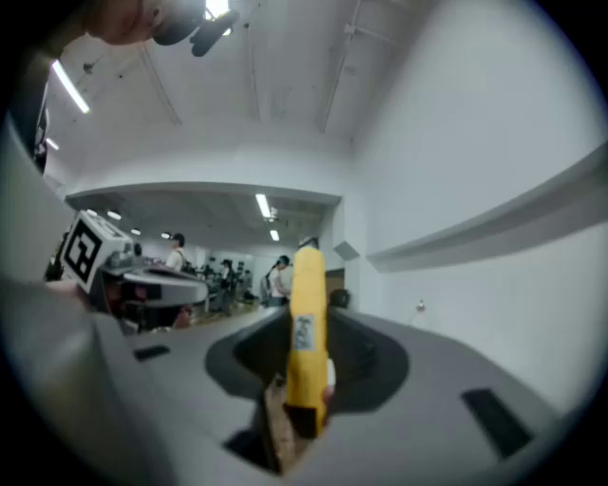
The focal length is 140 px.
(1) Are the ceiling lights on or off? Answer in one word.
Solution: On
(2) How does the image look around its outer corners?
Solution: The corners are dark, with the rounded vignette of a wide-angle lens.
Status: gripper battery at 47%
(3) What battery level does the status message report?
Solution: 47%
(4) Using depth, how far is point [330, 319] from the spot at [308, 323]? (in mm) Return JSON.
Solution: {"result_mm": 17}
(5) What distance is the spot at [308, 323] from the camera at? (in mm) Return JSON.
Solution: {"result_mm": 100}
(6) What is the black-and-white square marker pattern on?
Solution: It is on a pale block-shaped piece at the left side of the view.
